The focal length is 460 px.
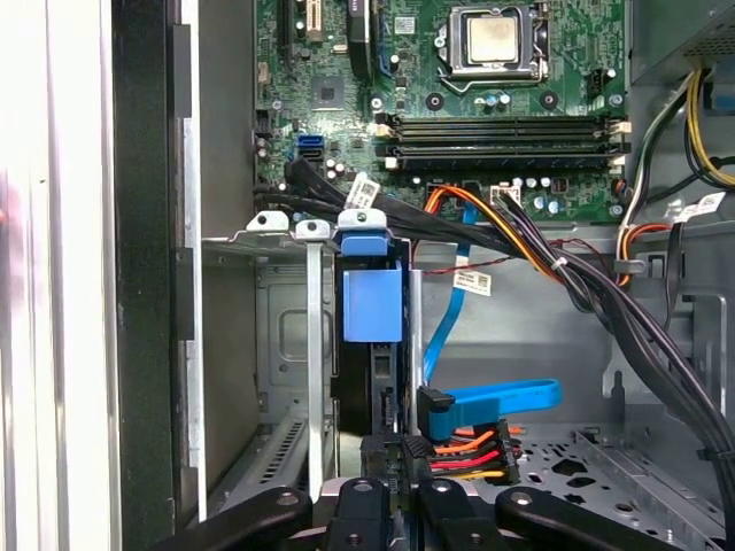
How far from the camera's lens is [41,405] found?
0.336 meters

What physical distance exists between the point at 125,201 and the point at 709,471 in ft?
0.880

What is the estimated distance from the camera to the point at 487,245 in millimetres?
257

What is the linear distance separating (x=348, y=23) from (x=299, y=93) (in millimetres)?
77

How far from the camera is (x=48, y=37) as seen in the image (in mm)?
330

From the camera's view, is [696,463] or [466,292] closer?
[696,463]

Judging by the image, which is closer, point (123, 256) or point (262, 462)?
point (123, 256)

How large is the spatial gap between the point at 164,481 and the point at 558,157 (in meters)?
0.270

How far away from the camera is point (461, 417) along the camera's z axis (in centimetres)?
17.3

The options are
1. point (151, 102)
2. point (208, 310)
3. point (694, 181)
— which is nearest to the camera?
point (151, 102)

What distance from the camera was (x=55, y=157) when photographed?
1.089 ft

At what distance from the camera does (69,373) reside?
33.5 cm

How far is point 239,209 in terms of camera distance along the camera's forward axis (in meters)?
0.261

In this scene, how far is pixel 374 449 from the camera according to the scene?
15.4 centimetres

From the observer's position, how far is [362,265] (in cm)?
16.8

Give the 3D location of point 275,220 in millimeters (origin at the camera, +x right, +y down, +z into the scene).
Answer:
(-33, -22, 165)

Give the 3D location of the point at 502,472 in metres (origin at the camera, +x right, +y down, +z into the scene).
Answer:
(0.053, 0.073, 0.174)

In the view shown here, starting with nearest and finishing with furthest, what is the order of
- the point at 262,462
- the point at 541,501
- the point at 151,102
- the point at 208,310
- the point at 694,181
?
the point at 541,501
the point at 151,102
the point at 208,310
the point at 262,462
the point at 694,181

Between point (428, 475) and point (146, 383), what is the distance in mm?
97

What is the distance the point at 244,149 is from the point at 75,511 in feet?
0.972

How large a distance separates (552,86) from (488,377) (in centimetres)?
20.2

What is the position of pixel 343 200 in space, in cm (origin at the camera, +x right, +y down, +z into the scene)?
(-1.1, -4.3, 24.1)

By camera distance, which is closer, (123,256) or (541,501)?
(541,501)
